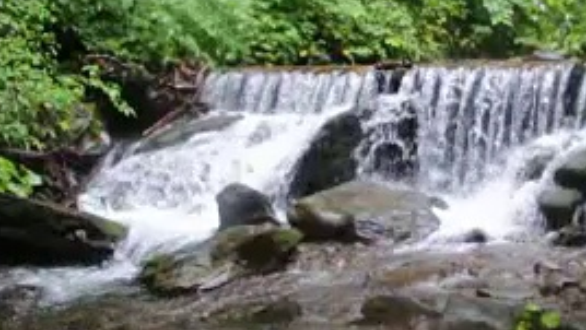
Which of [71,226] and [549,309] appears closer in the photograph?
[549,309]

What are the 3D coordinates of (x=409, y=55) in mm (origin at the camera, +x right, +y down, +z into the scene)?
(1646, -1536, 13842)

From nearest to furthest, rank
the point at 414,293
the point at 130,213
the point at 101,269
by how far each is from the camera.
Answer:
the point at 414,293, the point at 101,269, the point at 130,213

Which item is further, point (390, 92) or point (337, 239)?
point (390, 92)

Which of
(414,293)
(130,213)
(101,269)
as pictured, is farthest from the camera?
(130,213)

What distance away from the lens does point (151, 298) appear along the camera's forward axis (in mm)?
7326

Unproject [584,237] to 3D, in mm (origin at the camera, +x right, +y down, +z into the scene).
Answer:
(2369, 585, 8021)

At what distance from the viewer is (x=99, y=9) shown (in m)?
10.9

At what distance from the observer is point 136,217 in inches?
387

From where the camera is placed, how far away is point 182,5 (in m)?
11.8

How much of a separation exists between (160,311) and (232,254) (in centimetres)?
102

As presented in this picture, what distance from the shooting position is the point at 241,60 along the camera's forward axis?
12749 millimetres

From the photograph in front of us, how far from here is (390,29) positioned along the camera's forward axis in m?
13.8

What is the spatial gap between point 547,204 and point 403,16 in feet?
18.9

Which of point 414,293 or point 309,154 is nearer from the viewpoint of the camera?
point 414,293

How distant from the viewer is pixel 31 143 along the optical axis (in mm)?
8813

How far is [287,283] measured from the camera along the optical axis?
7360 millimetres

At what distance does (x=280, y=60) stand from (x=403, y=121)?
3097 mm

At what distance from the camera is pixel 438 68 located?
1116cm

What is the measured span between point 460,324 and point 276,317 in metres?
1.70

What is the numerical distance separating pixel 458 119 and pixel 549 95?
100 cm

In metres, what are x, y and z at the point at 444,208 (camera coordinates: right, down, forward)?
(1.45, 0.41, 9.48)

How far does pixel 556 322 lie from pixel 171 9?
7.73m
